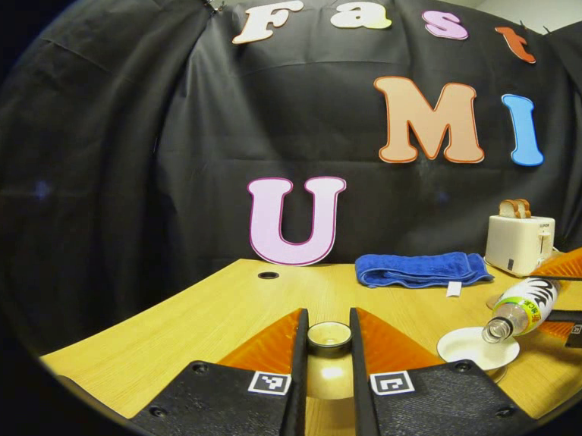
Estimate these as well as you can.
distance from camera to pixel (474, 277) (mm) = 416
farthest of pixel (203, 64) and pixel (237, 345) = pixel (203, 64)
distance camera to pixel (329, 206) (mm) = 689
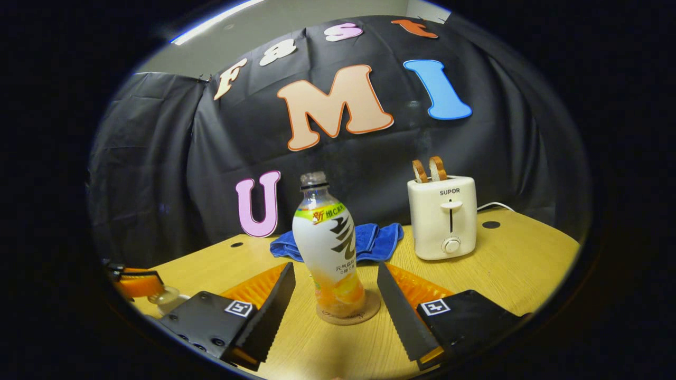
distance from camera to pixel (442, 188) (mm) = 238
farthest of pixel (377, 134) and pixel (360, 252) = pixel (377, 134)
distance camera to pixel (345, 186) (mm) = 549
